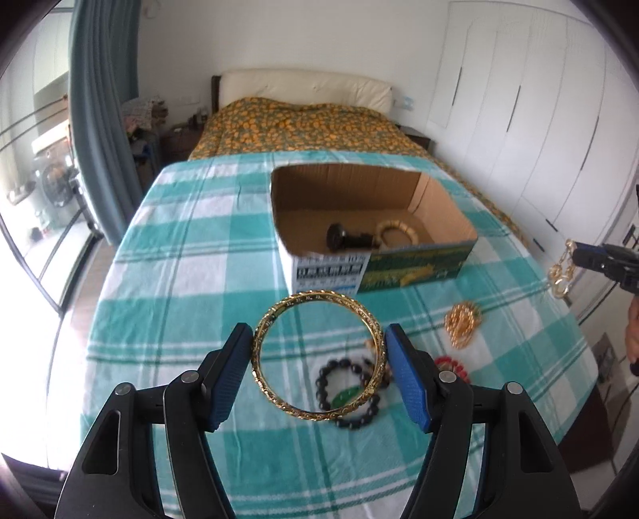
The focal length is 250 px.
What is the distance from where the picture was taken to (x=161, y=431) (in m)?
0.172

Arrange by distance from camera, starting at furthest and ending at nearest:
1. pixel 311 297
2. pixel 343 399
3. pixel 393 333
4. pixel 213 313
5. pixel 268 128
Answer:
pixel 268 128 → pixel 213 313 → pixel 343 399 → pixel 311 297 → pixel 393 333

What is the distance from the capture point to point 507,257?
0.428 meters

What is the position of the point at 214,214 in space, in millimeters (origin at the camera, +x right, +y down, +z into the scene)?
(-190, -92, 424)

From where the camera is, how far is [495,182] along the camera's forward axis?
1732mm

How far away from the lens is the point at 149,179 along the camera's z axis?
1.707m

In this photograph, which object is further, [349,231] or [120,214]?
[120,214]

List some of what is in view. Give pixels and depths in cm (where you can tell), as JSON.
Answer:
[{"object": "carved gold bangle", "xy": [320, 357]}, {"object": "checked teal bench", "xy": [168, 280], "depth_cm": 30.9}, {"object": "open cardboard box", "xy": [447, 216], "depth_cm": 38.7}, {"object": "black bead bracelet", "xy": [348, 393]}]

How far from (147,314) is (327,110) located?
2.186 m

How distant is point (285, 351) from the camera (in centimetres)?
26.2

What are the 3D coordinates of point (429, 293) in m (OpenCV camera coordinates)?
(0.167, 0.044, 0.340)

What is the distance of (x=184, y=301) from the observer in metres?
0.290

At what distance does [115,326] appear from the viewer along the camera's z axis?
9.52 inches

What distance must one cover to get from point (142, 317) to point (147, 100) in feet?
7.590

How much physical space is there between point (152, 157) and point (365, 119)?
6.410ft

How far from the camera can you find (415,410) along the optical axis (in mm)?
71

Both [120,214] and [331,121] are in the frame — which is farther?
[331,121]

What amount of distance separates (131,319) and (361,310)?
0.991 feet
